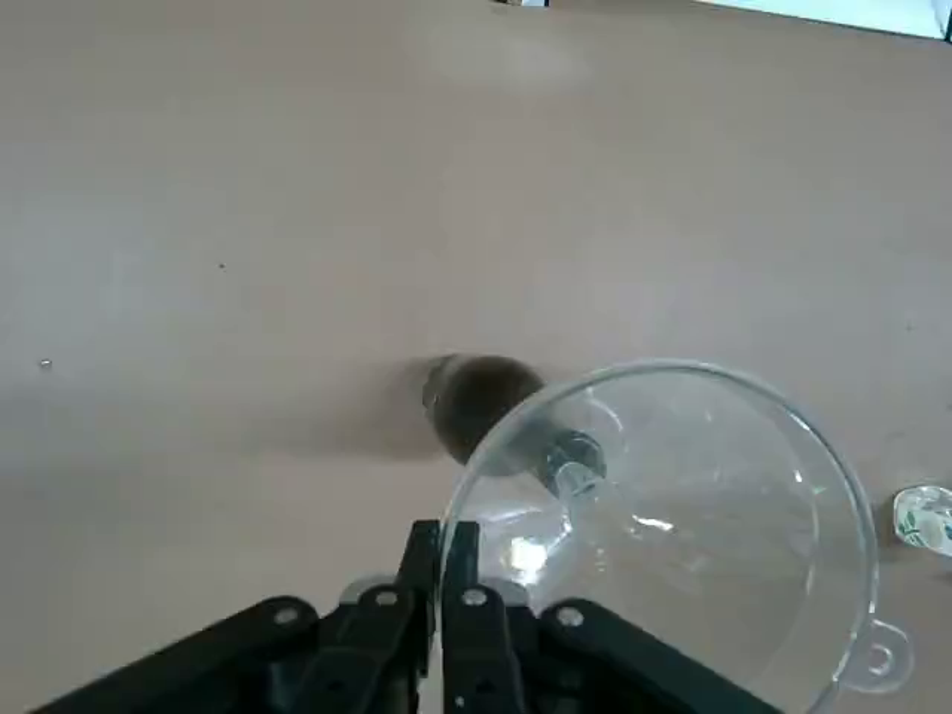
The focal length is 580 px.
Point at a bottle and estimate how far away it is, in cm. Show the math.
Position in the image: (920, 506)
Edges: (922, 485), (922, 546)
Span in the image = 546 - 485 = 61 px
True span ≈ 6.4 cm
Depth = focal length · true span / span in the image = 580 · 6.4 / 61 = 60.9 cm
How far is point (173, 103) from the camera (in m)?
0.486
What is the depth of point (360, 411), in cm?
52.0
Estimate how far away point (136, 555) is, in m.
0.491
